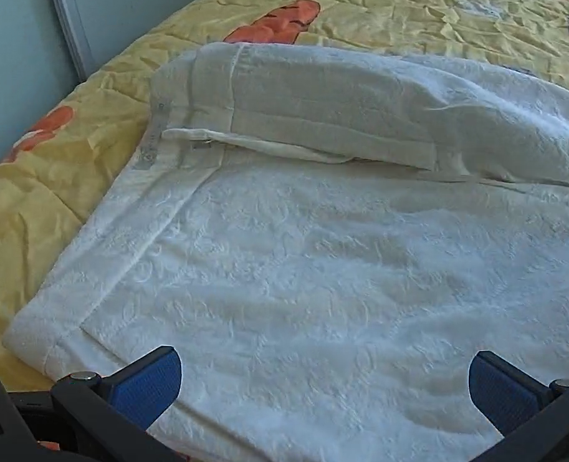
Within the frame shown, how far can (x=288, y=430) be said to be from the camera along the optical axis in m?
0.172

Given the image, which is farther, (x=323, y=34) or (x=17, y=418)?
(x=323, y=34)

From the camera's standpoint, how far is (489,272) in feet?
0.733

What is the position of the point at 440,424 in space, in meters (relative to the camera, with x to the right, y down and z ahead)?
(0.062, 0.078, 0.169)

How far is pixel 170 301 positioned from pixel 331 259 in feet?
0.282

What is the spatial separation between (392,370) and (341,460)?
0.157ft

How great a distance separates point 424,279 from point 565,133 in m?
0.148

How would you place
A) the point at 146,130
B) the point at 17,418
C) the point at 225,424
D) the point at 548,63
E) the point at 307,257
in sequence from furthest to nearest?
the point at 548,63 > the point at 146,130 > the point at 307,257 > the point at 225,424 > the point at 17,418

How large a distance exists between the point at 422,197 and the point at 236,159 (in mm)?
129

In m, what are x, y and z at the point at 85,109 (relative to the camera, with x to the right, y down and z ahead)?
(-0.196, -0.118, 0.415)

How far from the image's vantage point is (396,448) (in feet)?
0.538

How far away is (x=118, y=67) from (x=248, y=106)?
0.835ft

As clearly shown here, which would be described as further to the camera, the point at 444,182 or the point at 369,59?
the point at 369,59

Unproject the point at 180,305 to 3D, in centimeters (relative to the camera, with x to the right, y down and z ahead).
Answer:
(-5.3, 3.7, 22.8)

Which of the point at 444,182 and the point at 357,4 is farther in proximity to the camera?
the point at 357,4

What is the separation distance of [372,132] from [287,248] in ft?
0.329

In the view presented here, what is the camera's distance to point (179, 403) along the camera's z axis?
0.185m

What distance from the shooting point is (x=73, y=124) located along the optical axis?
401 mm

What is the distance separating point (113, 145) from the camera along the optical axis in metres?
0.358

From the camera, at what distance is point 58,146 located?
36.5cm

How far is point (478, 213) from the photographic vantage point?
25.0 centimetres

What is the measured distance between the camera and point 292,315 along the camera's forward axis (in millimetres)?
219

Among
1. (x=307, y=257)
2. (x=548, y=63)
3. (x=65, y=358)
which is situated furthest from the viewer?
(x=548, y=63)
